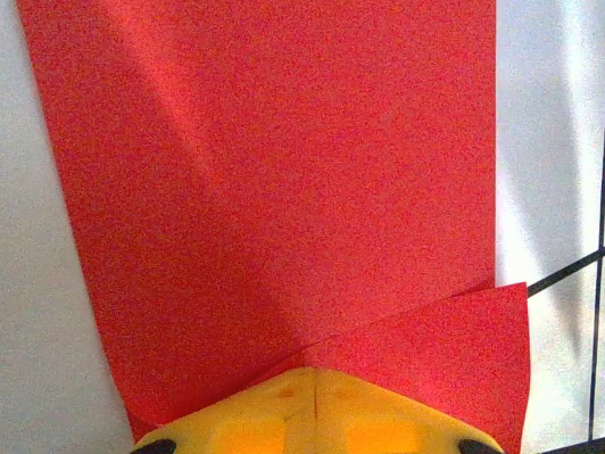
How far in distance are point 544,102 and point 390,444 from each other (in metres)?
0.11

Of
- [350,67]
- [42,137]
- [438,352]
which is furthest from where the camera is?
[438,352]

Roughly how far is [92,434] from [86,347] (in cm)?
1.5

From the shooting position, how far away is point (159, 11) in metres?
0.07

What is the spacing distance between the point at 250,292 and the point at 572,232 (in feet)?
0.40

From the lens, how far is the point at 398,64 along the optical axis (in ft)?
0.32

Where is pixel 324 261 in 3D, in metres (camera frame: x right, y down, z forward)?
(0.005, 0.007, 0.093)

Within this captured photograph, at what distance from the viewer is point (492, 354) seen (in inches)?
5.18

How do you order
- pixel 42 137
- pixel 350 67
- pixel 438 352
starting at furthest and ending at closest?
pixel 438 352, pixel 350 67, pixel 42 137

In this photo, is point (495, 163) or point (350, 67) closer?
point (350, 67)

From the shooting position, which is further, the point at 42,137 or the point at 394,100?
the point at 394,100

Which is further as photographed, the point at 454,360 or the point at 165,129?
the point at 454,360

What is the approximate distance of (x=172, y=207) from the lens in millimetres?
74

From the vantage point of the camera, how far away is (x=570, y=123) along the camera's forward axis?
0.14m

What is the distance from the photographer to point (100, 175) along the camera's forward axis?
0.220 feet

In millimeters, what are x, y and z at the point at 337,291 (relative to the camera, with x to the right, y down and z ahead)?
(7, 14, 96)

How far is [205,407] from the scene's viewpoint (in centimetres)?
8.3

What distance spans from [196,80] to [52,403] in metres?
0.06

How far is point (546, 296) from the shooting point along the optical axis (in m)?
0.15

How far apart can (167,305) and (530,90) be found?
0.11 meters

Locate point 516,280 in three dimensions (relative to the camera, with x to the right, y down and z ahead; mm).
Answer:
(65, 16, 136)

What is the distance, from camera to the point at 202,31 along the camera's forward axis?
0.07 m

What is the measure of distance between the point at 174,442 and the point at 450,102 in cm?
9.2
